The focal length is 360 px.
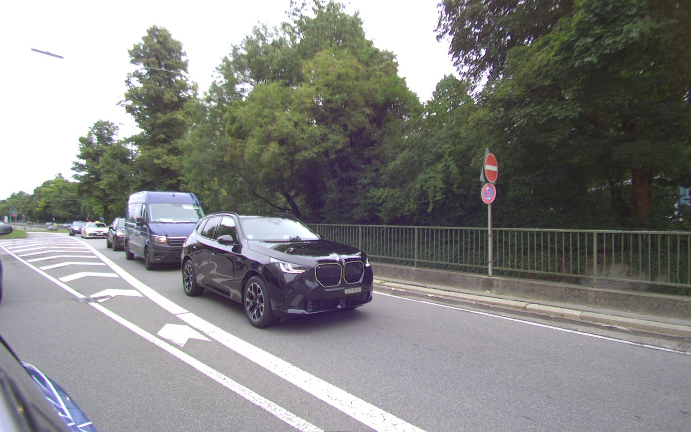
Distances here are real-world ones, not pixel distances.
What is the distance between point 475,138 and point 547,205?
139 inches

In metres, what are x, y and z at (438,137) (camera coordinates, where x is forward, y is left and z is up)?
(13.96, -3.81, 2.92)

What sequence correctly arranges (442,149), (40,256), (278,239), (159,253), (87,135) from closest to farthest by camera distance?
(278,239)
(159,253)
(442,149)
(40,256)
(87,135)

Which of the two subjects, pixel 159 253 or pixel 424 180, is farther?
pixel 424 180

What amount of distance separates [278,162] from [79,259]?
8929mm

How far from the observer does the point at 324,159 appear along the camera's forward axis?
20.1 meters

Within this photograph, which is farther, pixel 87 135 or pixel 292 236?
pixel 87 135

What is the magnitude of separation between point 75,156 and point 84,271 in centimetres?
5242

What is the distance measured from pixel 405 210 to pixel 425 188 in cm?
393

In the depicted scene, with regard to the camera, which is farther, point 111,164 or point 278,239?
point 111,164

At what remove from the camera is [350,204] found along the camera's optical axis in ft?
65.9

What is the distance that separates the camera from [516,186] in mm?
12994

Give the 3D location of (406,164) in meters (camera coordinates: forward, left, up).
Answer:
(16.06, -2.95, 2.17)

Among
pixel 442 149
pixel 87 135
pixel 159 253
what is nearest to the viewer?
pixel 159 253

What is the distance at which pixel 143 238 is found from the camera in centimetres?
1148

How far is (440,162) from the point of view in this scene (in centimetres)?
1407

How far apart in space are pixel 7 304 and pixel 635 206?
16569 mm

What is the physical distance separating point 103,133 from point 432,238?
2171 inches

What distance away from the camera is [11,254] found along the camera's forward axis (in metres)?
17.3

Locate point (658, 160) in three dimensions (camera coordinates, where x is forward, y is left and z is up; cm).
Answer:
(896, -795, 133)

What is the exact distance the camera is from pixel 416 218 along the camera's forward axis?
50.5 feet

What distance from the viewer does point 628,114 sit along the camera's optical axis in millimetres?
10880

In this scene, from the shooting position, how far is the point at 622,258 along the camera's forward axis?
1095 centimetres
